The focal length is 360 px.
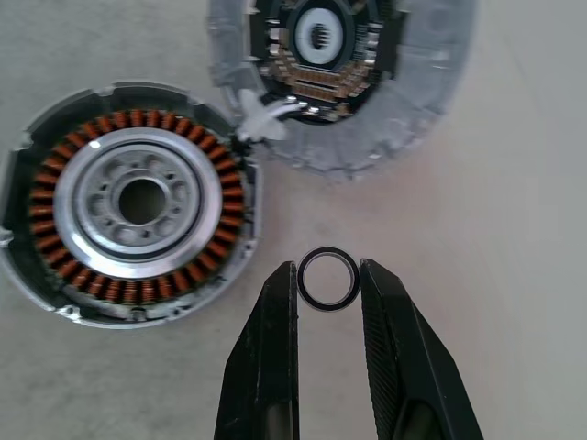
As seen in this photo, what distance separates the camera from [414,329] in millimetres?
72

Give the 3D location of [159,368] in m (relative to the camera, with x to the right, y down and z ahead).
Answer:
(-0.055, 0.064, 0.152)

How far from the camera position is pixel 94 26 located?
19.4cm

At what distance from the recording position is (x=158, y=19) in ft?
0.654

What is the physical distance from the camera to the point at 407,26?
114 mm

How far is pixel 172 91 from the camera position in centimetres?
15.4

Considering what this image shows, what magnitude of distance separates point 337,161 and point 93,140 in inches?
3.87

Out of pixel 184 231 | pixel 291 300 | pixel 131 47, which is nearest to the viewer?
pixel 291 300

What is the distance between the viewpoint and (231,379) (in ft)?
0.210

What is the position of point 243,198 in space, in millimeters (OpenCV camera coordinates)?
(-19, -9, 154)

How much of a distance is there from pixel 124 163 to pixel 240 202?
5.0cm

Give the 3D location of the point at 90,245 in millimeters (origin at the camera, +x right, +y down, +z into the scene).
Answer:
(-77, 10, 138)

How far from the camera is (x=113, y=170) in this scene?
0.146 meters

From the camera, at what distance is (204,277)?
146 millimetres

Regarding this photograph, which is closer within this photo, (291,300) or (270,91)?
(291,300)

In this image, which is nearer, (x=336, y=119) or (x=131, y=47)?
(x=336, y=119)

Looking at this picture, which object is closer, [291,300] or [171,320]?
[291,300]

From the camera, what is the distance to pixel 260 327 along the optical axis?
0.073 metres

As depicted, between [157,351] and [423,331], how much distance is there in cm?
12.3

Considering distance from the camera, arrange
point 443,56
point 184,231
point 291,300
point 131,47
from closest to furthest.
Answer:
1. point 291,300
2. point 443,56
3. point 184,231
4. point 131,47

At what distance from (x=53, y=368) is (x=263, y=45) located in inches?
6.09

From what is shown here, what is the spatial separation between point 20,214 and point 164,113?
0.225ft

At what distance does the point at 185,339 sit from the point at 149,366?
0.70 inches
